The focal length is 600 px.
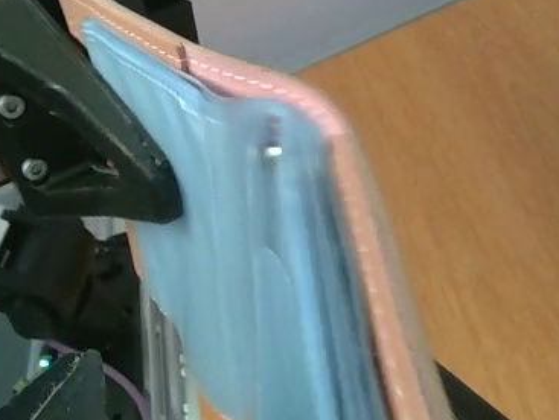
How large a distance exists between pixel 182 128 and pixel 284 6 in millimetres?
606

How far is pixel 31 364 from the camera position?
55.8cm

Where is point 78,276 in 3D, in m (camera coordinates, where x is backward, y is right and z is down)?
(-0.452, -0.153, 0.050)

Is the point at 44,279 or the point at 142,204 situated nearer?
the point at 142,204

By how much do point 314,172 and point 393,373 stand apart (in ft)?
0.09

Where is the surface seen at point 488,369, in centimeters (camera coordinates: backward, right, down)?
(-41.2, 13.8, 10.5)

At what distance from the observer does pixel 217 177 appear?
107mm

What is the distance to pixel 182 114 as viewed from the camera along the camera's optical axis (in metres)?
0.11

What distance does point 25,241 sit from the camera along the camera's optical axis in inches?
17.15

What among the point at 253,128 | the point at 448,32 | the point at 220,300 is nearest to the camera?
the point at 253,128

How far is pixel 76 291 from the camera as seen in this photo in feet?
1.48

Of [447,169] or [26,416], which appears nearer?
[26,416]

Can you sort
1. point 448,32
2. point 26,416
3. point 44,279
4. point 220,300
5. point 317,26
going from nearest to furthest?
point 26,416 < point 220,300 < point 44,279 < point 448,32 < point 317,26

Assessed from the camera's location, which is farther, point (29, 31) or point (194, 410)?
point (194, 410)

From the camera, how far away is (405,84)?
23.18 inches

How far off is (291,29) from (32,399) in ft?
2.21

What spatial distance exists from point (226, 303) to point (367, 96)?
1.647ft

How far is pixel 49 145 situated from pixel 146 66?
0.217 ft

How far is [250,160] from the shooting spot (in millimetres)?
93

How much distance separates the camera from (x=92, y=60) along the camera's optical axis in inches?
5.45

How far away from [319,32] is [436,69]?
0.589 ft

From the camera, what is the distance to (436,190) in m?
0.51

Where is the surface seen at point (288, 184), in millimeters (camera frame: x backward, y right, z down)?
(-80, 1, -3)
